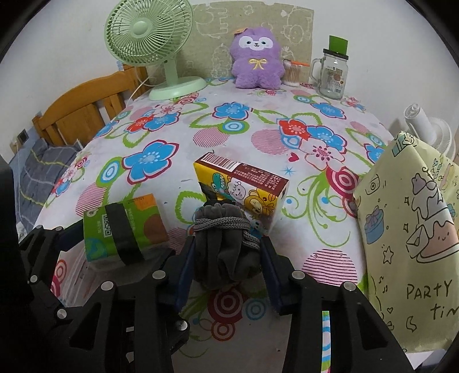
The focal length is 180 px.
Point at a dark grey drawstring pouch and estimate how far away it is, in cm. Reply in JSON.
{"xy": [227, 253], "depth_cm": 10.2}
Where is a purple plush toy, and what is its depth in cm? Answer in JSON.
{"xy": [255, 51], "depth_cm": 32.8}
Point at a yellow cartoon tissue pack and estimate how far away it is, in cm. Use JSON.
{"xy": [257, 190], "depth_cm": 11.5}
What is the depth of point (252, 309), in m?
0.110
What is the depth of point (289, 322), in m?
0.100
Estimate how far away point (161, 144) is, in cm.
24.7
